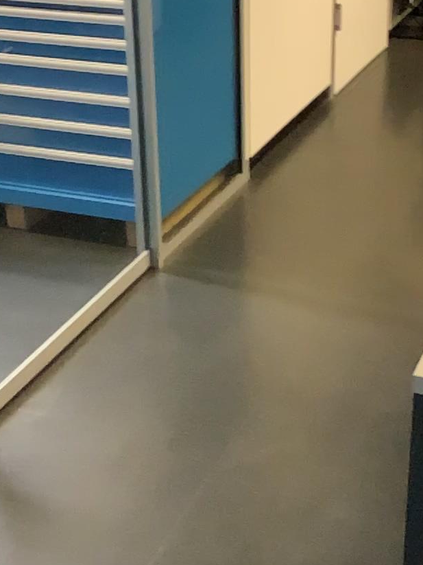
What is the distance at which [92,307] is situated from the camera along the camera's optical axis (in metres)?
3.06

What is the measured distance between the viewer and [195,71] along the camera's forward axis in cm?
365

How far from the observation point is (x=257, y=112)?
4.18m

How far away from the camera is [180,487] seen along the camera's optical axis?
2.41m

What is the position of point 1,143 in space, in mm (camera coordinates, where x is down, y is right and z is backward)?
(-456, -691, -3570)

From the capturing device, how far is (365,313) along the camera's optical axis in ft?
10.1

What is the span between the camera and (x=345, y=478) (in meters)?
2.42

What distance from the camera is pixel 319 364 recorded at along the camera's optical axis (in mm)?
2847

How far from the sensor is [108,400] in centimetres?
272

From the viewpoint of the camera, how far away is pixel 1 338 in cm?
297
